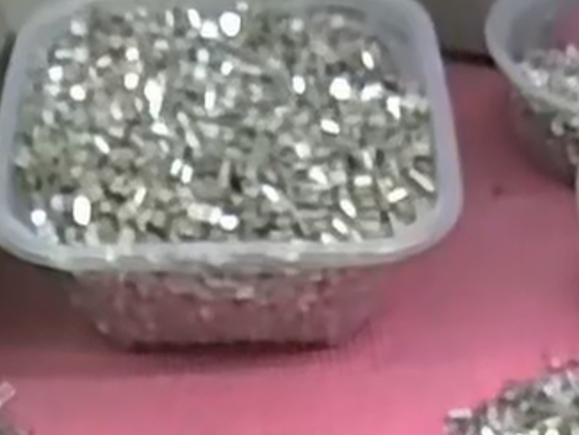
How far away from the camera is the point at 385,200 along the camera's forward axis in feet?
1.629

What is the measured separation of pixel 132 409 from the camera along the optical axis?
0.515 metres

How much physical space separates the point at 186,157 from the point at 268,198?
0.120ft

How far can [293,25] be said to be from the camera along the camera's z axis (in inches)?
22.87

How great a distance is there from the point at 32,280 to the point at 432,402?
17.1 cm

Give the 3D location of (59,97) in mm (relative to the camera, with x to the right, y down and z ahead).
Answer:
(-95, -49, 549)

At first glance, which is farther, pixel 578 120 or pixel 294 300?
pixel 578 120

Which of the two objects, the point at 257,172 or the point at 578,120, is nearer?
the point at 257,172

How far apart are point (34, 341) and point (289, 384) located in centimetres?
10.6

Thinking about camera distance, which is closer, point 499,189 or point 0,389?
point 0,389

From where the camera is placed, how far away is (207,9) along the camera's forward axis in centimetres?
58.3

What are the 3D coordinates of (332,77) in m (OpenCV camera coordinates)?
(0.018, -0.059, 0.568)

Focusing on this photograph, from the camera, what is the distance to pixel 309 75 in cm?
56.8

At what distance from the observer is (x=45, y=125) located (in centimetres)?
53.0

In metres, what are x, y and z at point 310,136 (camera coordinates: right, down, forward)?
(0.008, -0.031, 0.517)

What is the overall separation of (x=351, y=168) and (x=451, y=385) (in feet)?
0.307

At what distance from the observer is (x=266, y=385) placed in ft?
1.714

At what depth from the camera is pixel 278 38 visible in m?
0.577

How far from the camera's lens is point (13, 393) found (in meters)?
0.516

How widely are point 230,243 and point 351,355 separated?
0.081m

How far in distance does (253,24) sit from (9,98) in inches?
4.45
